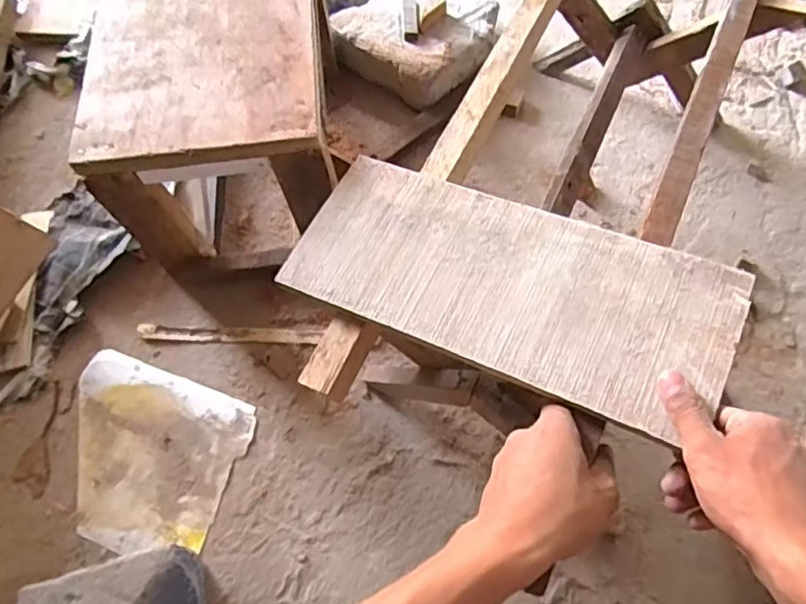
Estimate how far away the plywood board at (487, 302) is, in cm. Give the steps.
Edge pixels: (301, 234), (729, 375)
Real size ≈ 35.7 cm
Size in pixels = √((729 - 301)² + (375 - 234)²) = 451 px
Focal length ≈ 610 px
Distance from the camera = focal length · real size / size in pixels = 610 · 35.7 / 451 = 48.3 cm
